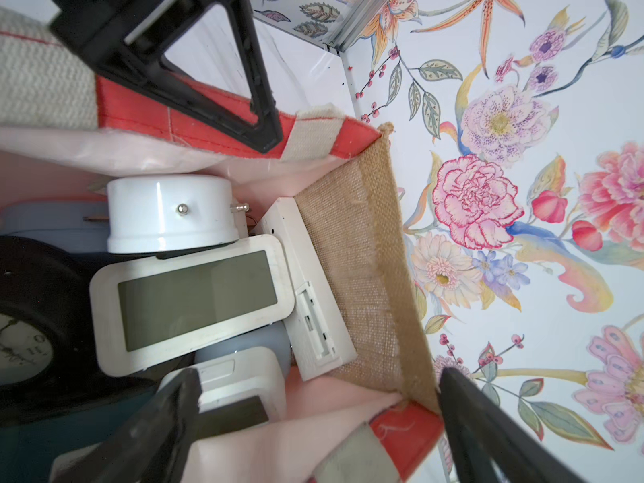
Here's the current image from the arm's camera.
Query: Order the round white clock at (169, 212) and the white digital alarm clock at (192, 301) by distance to the camera: which is closest?
Result: The round white clock
Query: What's the as-the-crow-flies distance from the round white clock at (169, 212) to pixel (571, 306)? Measure in mm.
Result: About 493 millimetres
Query: Please verify whether the lens is less than 200 millimetres from pixel (528, 176).
Result: No
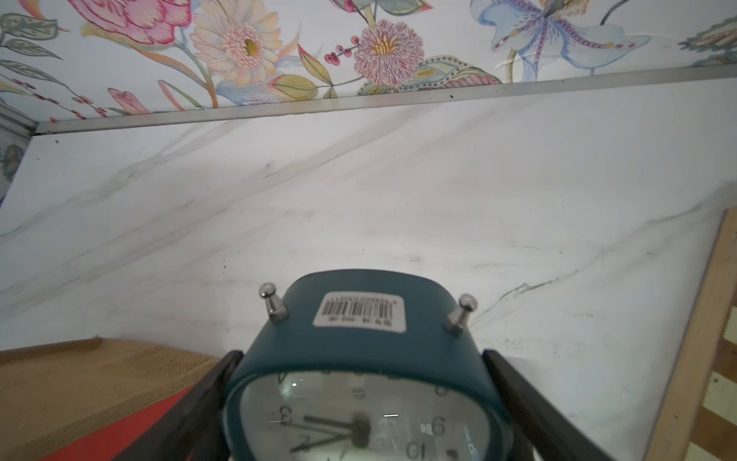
Query: What's the as-the-crow-flies distance from pixel (608, 388) to pixel (508, 205)? Measure in mm.
Result: About 172 millimetres
Query: Please verify whether the lens is less than 500 millimetres from pixel (508, 205).
Result: Yes
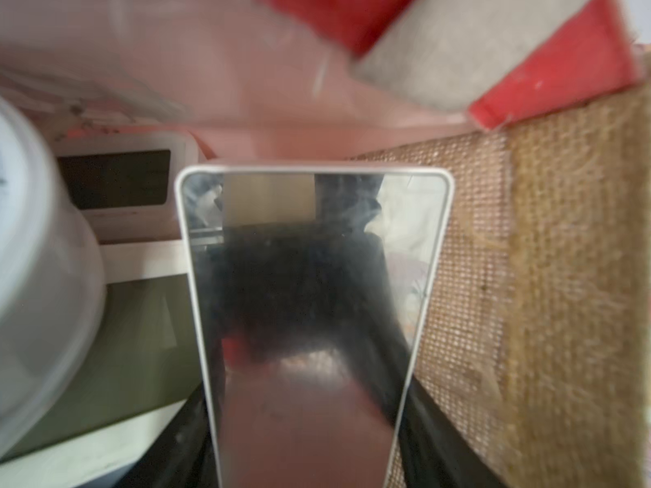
Query: What's the as-the-crow-flies distance from pixel (392, 436) to pixel (410, 462)? Measure in mm.
Result: About 10 millimetres
Query: Please verify whether the lens is less than 40 millimetres from pixel (410, 462).
Result: No
